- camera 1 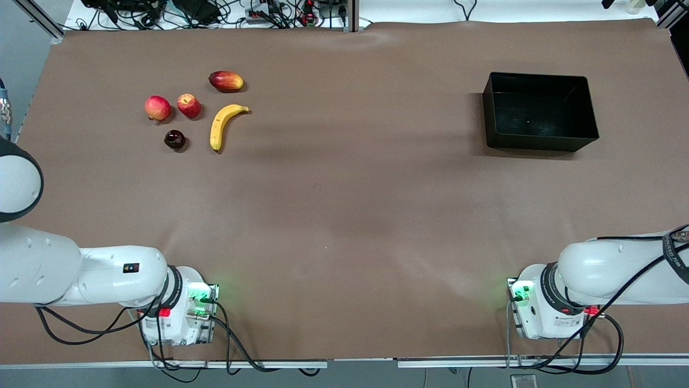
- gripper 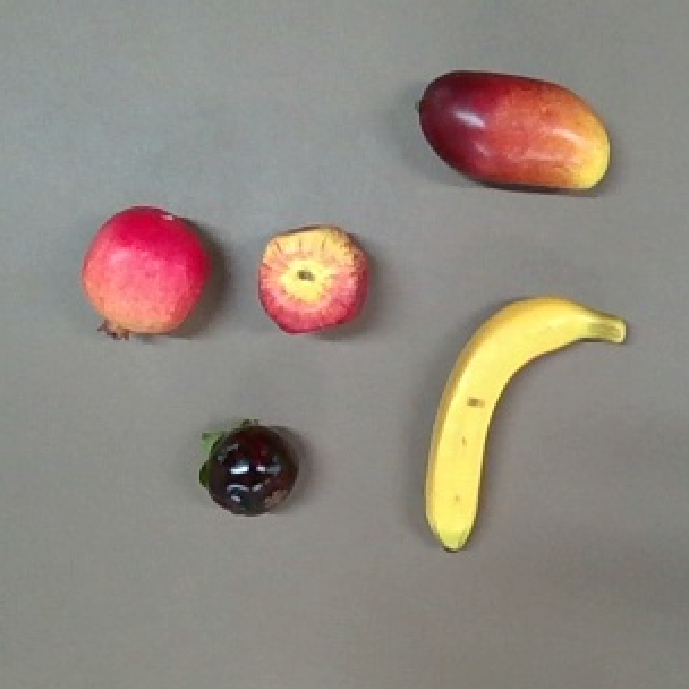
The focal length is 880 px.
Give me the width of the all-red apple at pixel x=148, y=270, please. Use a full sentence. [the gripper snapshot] To fit around the all-red apple at pixel x=148, y=270, the fingers should spread 71 mm.
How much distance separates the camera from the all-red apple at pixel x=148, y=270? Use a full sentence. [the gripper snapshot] The range from the camera to the all-red apple at pixel x=148, y=270 is 531 mm.
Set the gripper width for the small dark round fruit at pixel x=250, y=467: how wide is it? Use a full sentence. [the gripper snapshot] To grasp the small dark round fruit at pixel x=250, y=467, the gripper must open about 58 mm.
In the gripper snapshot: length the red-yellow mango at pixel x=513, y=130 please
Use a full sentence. Measured end to end, the red-yellow mango at pixel x=513, y=130 is approximately 118 mm.
